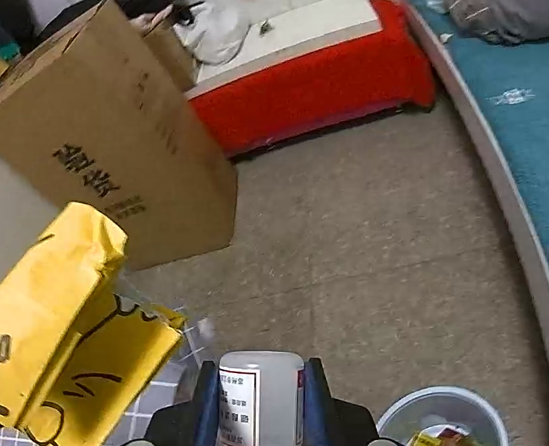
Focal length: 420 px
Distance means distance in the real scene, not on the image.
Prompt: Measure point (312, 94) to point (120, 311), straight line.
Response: 127.2 cm

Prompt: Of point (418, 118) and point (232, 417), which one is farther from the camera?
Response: point (418, 118)

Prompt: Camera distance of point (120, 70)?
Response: 98.6 cm

